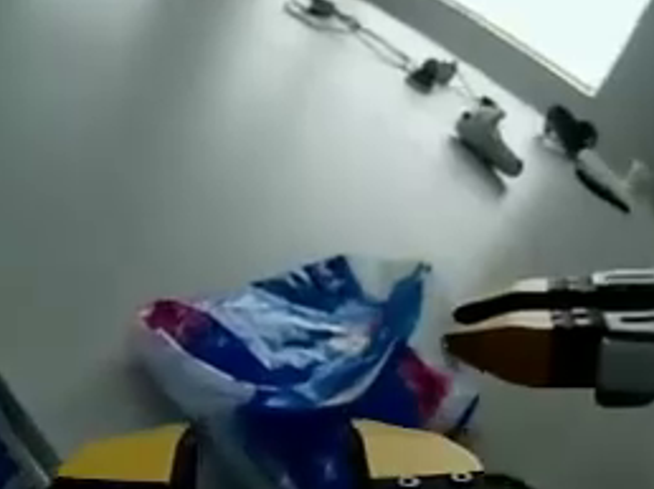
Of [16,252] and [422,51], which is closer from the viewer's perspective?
[16,252]

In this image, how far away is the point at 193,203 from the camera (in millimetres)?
270

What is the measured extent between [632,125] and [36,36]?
2027 millimetres

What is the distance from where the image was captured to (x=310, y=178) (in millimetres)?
361

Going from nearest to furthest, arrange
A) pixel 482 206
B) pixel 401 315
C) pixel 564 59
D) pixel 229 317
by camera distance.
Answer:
pixel 229 317, pixel 401 315, pixel 482 206, pixel 564 59

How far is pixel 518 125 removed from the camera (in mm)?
1061

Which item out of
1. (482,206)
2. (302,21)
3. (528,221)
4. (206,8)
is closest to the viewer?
(482,206)

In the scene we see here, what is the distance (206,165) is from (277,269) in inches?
3.42

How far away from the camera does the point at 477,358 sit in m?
0.214

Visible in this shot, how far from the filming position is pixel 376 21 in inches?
49.39

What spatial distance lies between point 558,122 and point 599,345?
1.124 metres

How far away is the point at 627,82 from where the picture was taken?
68.92 inches

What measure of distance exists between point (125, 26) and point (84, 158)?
0.794 feet

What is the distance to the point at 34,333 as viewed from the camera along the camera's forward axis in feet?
0.530

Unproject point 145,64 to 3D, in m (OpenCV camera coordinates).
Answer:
(-0.138, -0.139, 0.382)

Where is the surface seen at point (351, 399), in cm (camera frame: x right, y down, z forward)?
(0.9, 5.2, 17.7)

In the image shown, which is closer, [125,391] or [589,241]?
[125,391]

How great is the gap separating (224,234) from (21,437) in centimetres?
16.0

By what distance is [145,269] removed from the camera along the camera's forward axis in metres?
0.215

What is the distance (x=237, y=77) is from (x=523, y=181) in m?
0.416

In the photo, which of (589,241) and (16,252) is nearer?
(16,252)

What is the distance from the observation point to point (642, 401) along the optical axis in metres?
0.190

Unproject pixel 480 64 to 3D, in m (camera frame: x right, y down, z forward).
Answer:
(0.629, -0.701, 2.011)
